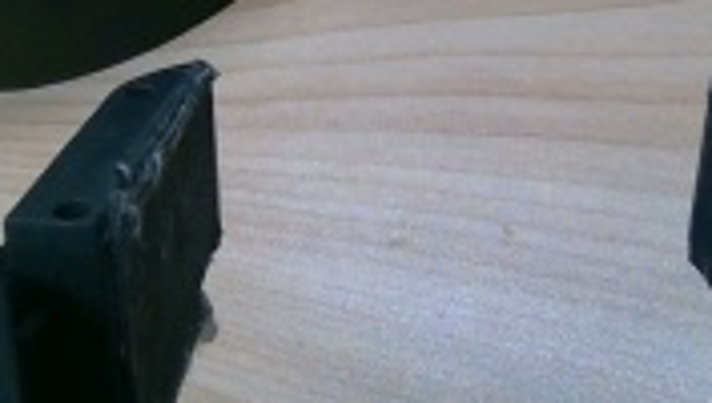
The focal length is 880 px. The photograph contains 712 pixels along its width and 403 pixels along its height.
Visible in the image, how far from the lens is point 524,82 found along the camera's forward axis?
170 mm

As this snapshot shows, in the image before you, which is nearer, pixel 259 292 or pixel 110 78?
pixel 259 292

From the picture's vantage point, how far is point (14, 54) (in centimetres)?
20.7

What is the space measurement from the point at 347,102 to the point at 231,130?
26 mm

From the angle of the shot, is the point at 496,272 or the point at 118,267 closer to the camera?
the point at 118,267

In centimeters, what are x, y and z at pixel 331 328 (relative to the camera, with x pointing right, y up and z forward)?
(-0.4, -2.1, 15.2)

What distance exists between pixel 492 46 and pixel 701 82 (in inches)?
1.66

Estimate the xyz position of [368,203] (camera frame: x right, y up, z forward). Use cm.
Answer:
(0.2, 0.0, 16.5)

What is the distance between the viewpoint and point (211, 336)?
149 mm

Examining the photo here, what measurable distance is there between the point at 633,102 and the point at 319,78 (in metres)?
0.066

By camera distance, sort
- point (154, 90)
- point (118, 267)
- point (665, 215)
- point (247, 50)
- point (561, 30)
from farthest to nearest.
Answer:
point (247, 50), point (561, 30), point (665, 215), point (154, 90), point (118, 267)

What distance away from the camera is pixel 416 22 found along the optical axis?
0.189 metres

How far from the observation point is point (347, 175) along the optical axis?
0.170 m

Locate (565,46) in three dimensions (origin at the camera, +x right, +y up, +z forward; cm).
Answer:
(4.2, 3.1, 17.2)

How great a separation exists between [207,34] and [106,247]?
0.145 metres

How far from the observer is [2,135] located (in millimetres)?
209

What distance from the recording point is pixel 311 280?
0.159 meters

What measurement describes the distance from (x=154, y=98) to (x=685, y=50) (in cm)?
11.0

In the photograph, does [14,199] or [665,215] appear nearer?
[665,215]

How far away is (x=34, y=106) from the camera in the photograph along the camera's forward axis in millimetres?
211

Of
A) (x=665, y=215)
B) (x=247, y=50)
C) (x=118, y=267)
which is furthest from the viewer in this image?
(x=247, y=50)

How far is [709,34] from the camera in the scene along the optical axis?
16.3 cm

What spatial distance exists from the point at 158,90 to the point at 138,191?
0.069ft
